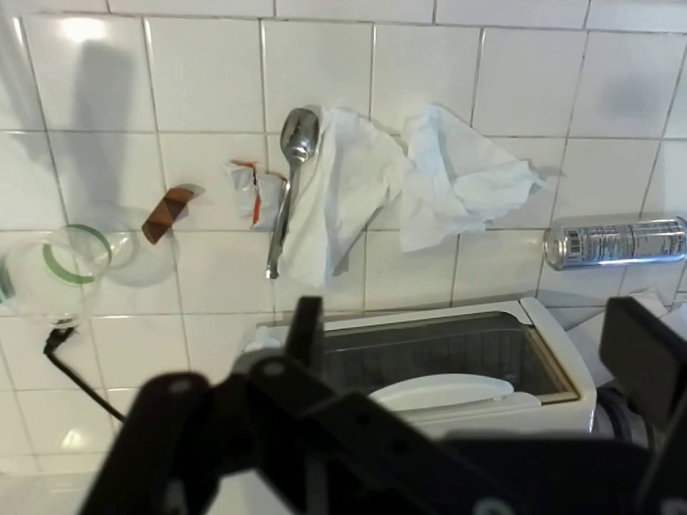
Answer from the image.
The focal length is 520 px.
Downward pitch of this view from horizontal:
64 deg
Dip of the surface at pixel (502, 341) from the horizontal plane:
31 deg
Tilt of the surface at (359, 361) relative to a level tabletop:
45 deg
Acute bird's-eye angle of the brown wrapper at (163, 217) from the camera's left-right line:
52 deg
